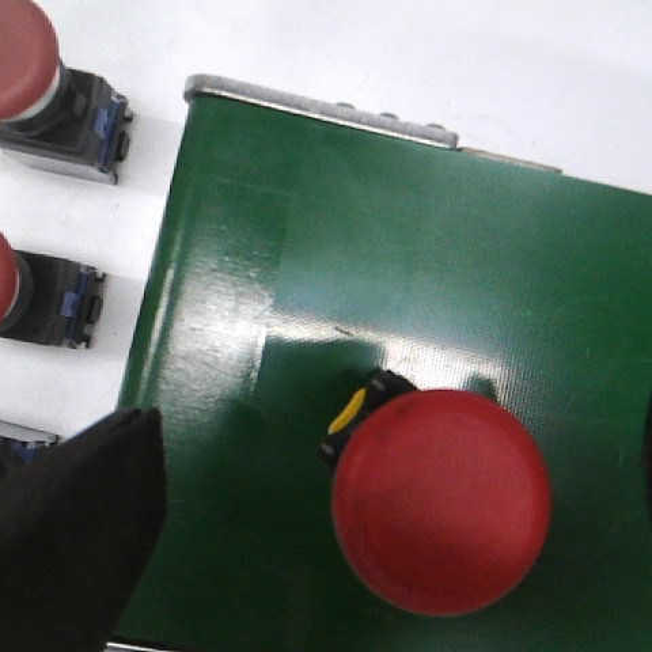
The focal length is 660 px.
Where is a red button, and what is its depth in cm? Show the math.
Position in the image: (443, 499)
Edge pixels: (441, 390), (441, 614)
Size in pixels = 614 - 390 = 224 px
Physical size ~ 4.0 cm
Distance from the camera = focal length * physical size / size in pixels = 660 * 4.0 / 224 = 11.8 cm
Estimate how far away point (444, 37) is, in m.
0.271
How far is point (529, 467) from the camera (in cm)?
12.8
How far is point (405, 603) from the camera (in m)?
0.122
